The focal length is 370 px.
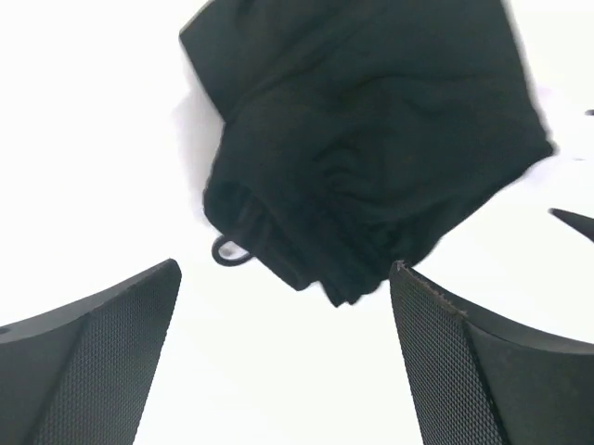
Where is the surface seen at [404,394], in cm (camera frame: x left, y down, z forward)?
(-11.0, 17.4, 37.3)

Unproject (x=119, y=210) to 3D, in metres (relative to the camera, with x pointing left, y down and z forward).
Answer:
(0.122, -0.010, 0.250)

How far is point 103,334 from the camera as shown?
94 mm

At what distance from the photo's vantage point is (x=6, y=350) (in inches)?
2.49

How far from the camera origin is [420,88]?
0.267 meters

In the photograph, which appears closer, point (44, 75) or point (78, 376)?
point (78, 376)

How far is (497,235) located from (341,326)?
0.599 ft

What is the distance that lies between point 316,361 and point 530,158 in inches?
9.81

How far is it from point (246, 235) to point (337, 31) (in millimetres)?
151

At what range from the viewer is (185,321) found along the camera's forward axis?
0.283 metres

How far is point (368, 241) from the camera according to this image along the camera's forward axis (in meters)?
0.267

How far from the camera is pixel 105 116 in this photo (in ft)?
0.770

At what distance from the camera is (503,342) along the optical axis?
70 mm

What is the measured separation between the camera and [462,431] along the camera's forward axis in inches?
3.36

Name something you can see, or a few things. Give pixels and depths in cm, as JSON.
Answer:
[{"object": "shorts", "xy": [371, 139], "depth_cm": 25.7}]

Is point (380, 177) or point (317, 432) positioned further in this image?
point (317, 432)

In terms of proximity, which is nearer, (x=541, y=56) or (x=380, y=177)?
(x=380, y=177)

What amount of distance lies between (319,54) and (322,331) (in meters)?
0.224
